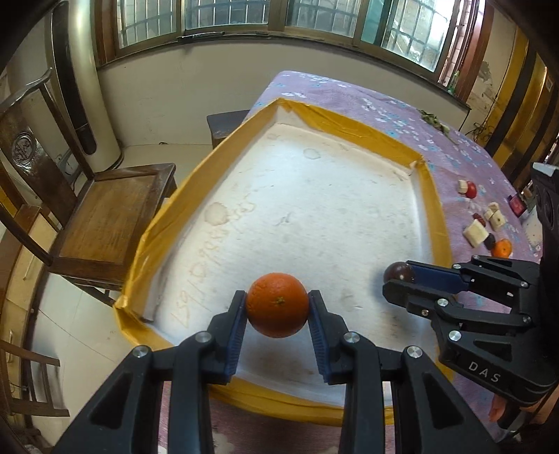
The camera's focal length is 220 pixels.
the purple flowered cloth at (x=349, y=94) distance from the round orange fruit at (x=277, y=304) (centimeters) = 53.1
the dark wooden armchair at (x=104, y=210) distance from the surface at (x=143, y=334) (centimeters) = 63.3
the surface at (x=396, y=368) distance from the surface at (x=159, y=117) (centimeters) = 178.3
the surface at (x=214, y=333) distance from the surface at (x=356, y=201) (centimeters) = 19.1
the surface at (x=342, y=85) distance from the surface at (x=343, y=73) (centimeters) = 74.9
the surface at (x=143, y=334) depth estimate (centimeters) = 9.5
